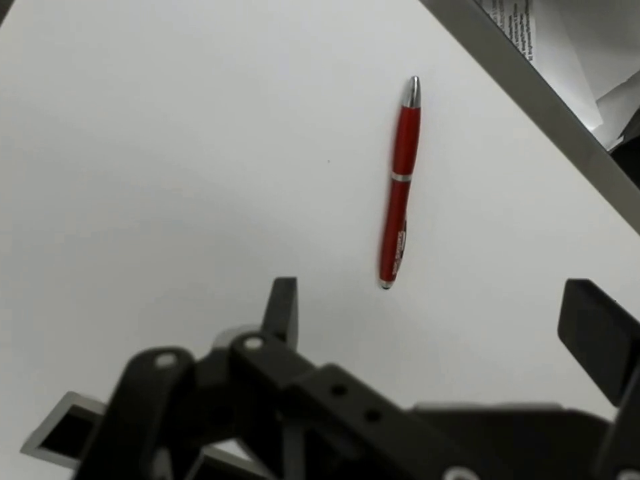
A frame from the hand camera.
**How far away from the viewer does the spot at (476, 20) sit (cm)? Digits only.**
25.0

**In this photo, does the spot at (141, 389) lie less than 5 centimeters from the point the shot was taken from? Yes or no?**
No.

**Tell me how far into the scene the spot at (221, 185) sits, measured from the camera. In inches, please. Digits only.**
10.8

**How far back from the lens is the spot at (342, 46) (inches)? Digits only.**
9.7

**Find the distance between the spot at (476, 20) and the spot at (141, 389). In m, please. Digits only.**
0.238

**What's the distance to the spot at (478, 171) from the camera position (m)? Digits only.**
0.295

